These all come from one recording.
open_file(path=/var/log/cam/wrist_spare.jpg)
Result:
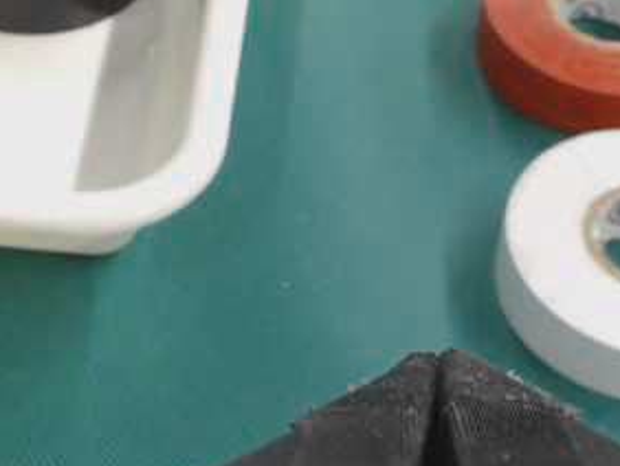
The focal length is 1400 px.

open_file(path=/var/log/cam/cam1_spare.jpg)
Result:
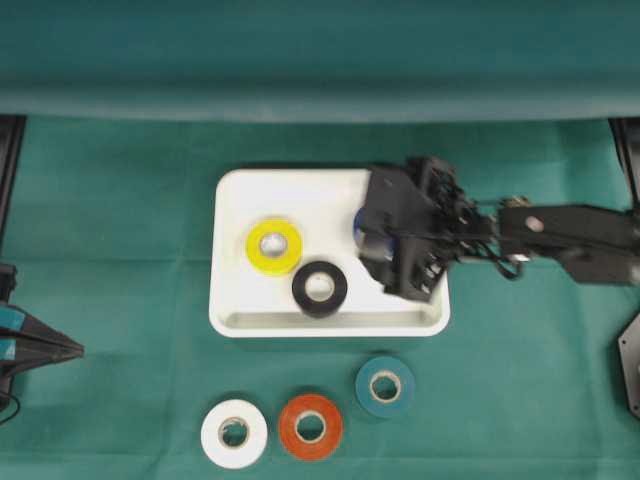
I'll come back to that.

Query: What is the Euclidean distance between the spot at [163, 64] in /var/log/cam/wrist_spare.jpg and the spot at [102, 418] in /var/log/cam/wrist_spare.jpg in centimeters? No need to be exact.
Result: 9cm
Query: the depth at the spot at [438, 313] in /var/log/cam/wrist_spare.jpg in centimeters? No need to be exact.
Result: 28cm
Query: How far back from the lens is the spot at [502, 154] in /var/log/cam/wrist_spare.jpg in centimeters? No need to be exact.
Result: 31cm
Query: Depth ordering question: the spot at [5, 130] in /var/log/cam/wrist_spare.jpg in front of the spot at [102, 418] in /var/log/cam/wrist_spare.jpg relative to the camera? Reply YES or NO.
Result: NO
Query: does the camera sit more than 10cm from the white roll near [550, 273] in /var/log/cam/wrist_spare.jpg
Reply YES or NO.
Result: YES
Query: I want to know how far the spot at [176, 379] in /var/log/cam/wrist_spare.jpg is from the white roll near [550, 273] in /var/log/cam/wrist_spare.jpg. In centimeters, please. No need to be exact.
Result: 7cm
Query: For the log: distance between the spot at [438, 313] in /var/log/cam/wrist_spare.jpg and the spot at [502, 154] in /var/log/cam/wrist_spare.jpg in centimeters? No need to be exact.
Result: 5cm
